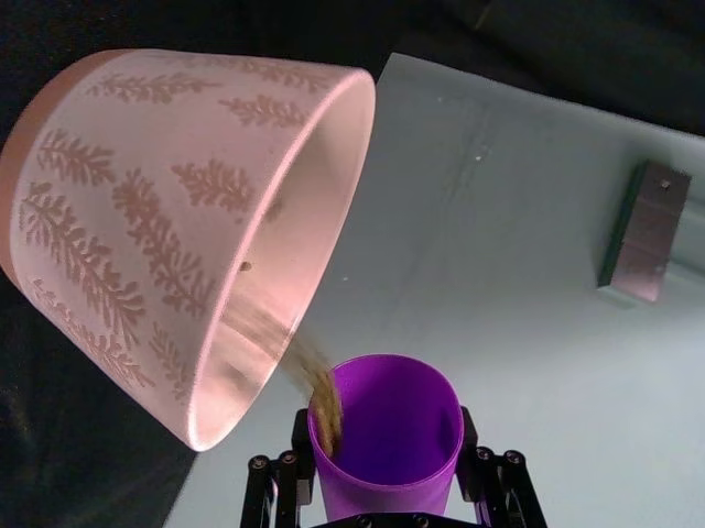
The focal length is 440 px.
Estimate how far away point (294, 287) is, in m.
0.209
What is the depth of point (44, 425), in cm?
19.2
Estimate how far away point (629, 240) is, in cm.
78.1
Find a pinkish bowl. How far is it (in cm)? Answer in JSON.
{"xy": [166, 243], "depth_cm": 9.0}
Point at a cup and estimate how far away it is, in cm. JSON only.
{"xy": [386, 437], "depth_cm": 16.6}
